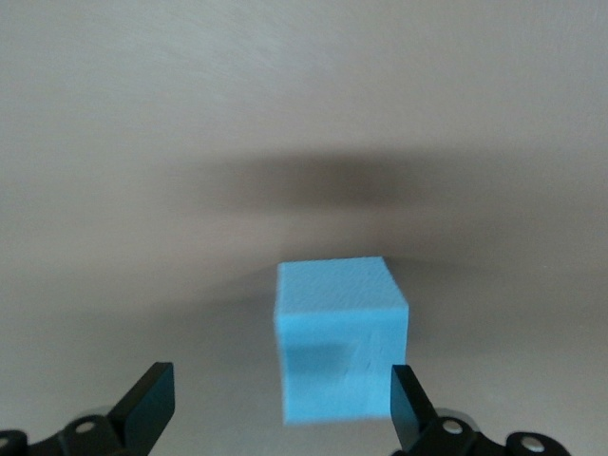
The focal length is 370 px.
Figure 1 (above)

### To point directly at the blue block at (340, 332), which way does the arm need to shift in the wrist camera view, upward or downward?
Move up in the image.

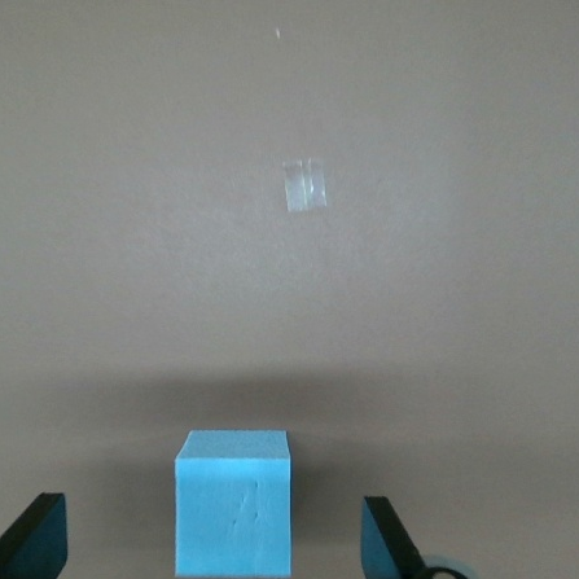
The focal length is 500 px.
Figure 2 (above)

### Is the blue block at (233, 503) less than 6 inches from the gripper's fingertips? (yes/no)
yes

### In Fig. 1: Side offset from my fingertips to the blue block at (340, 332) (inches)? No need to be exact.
Estimate: 1 inch to the right.

